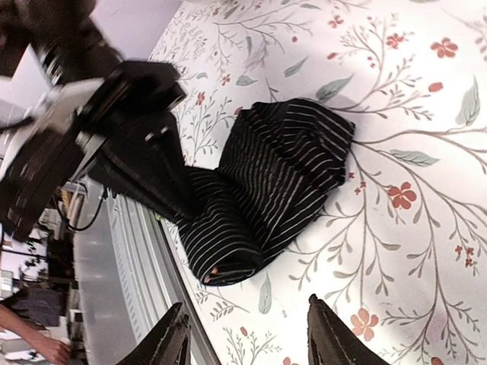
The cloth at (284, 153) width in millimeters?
129
